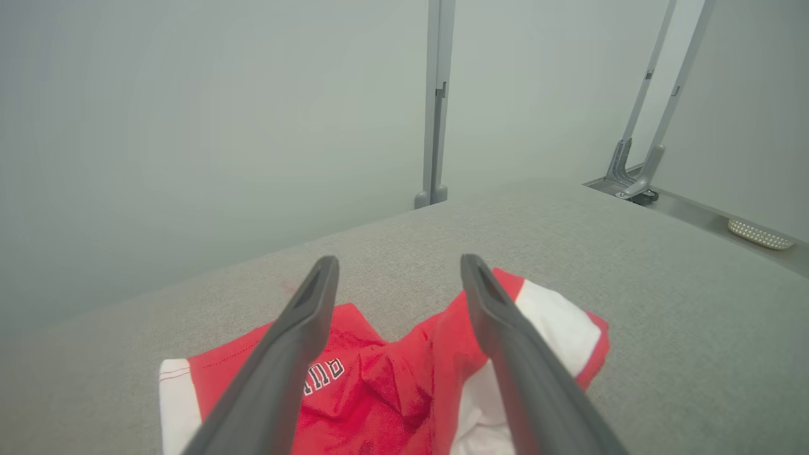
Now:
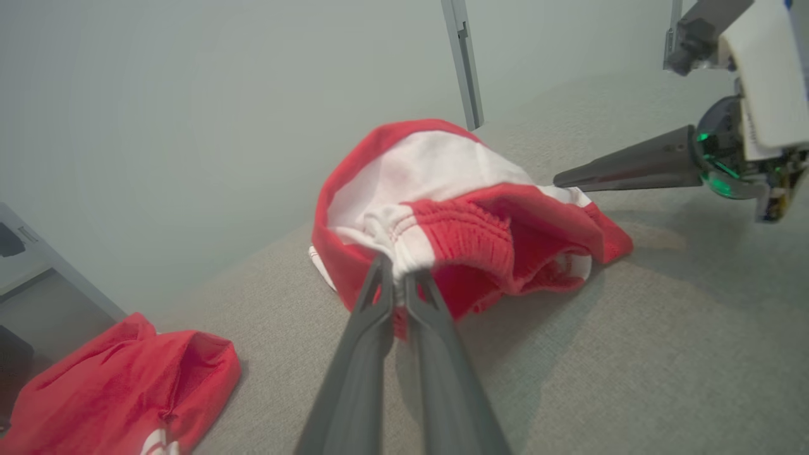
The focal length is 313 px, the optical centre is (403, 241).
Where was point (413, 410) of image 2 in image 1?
out of view
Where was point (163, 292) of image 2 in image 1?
out of view
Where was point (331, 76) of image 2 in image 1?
[282, 96]
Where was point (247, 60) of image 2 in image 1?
[177, 49]
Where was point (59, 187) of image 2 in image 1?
out of view
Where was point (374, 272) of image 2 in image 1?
moved
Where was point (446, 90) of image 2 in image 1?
[409, 144]
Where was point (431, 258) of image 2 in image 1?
moved
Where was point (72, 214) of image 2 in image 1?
out of view
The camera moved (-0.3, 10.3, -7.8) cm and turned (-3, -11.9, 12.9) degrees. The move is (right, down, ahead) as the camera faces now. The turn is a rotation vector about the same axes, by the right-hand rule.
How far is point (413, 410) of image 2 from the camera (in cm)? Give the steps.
Match in image 1: out of view, so can't triangulate
Estimated depth ≈ 18.2 cm
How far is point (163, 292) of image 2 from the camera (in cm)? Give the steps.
Match in image 1: out of view, so can't triangulate
Estimated depth ≈ 66.0 cm
